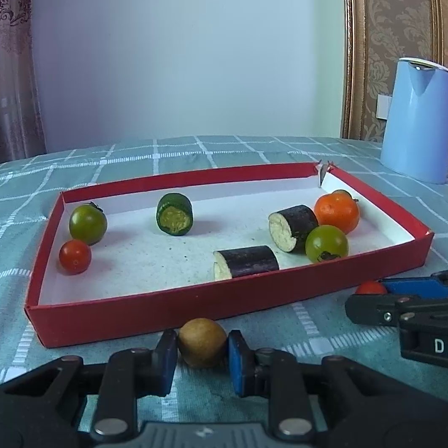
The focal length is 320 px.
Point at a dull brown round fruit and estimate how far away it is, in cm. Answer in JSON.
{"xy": [202, 338], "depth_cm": 14.4}
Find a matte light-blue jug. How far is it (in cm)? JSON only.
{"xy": [419, 125], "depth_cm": 43.2}
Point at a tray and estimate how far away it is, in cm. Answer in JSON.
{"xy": [145, 281], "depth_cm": 22.5}
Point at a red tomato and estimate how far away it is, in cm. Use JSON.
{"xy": [75, 253], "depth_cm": 22.6}
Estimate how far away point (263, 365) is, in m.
0.100
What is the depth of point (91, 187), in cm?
30.9
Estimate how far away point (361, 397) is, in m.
0.067
